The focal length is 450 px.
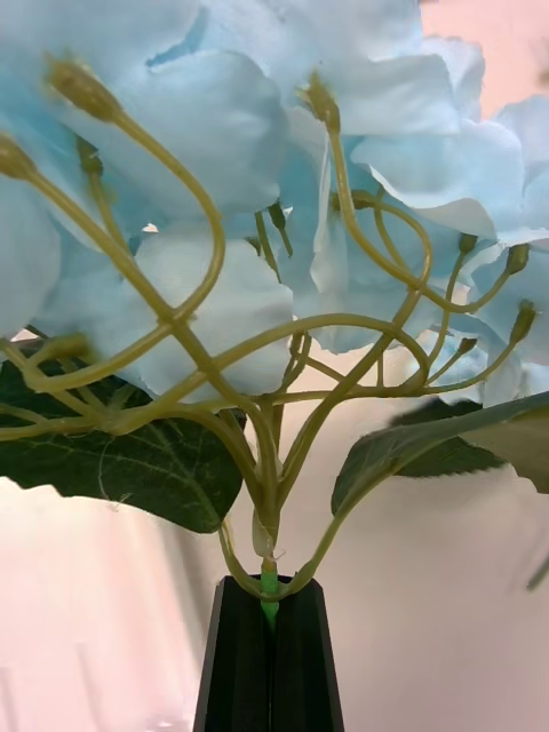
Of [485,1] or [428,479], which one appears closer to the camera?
[428,479]

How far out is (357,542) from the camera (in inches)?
12.41

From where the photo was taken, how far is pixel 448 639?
1.011 ft

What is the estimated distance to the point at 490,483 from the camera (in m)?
0.330

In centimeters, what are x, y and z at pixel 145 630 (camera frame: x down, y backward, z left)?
(17.4, -29.1, 8.3)

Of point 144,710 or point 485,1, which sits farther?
point 485,1

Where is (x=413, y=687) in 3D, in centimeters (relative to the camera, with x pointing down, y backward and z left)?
(21.9, -30.1, -9.6)

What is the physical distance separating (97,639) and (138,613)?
0.030m

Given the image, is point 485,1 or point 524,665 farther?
point 485,1

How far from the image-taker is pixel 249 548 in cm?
30.7

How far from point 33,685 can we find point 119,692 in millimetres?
53

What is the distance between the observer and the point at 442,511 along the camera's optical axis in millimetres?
323

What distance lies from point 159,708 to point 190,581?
78mm

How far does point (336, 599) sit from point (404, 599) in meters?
0.048

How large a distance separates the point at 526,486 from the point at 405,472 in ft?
0.305

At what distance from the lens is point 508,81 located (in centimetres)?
39.4

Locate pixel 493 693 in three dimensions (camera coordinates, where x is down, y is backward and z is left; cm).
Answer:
(22.5, -30.4, -15.2)

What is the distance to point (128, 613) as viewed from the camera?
0.960ft

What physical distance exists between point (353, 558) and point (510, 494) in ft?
0.416

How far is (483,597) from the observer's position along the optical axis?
1.033ft

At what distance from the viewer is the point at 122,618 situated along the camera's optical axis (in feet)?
0.958
